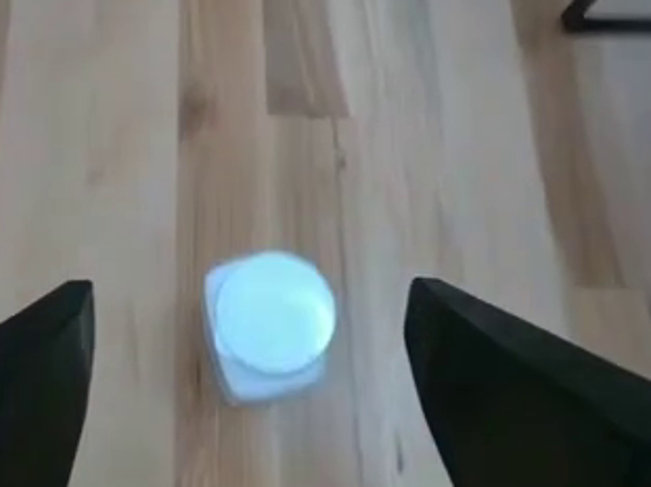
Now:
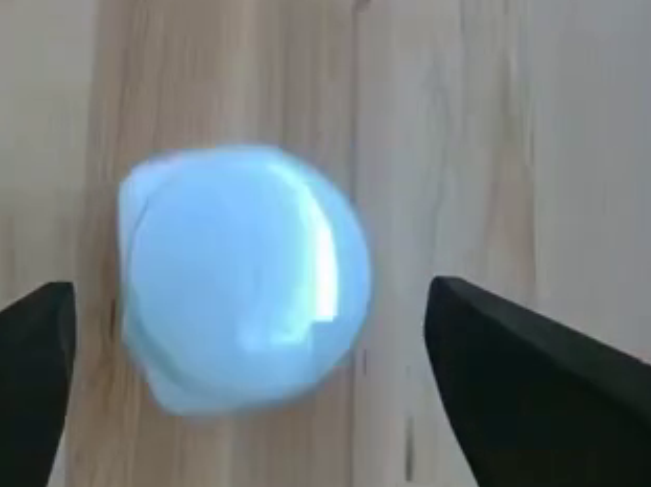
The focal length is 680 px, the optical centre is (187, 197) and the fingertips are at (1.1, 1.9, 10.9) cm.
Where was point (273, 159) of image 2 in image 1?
[291, 258]
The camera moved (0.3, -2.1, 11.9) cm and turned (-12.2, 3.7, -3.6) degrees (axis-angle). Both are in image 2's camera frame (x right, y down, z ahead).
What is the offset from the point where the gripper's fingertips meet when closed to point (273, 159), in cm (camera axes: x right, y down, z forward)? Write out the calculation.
Same point in image 1: (291, 258)
Lens distortion: small
Corrected for the turn = (291, 258) rotated by (12.2, -3.7, 3.6) degrees = (247, 118)
Parallax in y = 118 − 159 = -41 px
Pixels from centre = 118 − 197 = -79 px
Depth = (focal length × move down − pixels from centre × move ahead) ÷ parallax = (680 × (-2.1) − (-79) × 11.9) ÷ (-41) = (-1428 − (-940.1)) ÷ (-41) = -487.9 ÷ (-41) = 11.9 cm
Right of the camera = (x − centre x) × depth ÷ focal length = (273 − 187) × 11.9 ÷ 680 = 1.5 cm
Down from the camera = (y − centre y) × depth ÷ focal length = (159 − 197) × 11.9 ÷ 680 = -0.7 cm
Offset = (right, down, depth) − fingertips = (1.5, -0.7, 11.9) − (1.1, 1.9, 10.9) = (0.4, -2.6, 1.0) cm
If I closed now, would that point be between the fingertips? no
